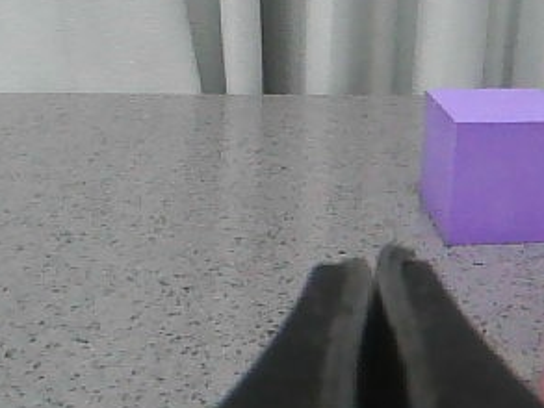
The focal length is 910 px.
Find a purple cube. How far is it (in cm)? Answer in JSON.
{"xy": [502, 160], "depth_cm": 41.2}
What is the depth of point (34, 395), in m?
0.30
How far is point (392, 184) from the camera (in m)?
0.49
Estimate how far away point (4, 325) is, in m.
0.34
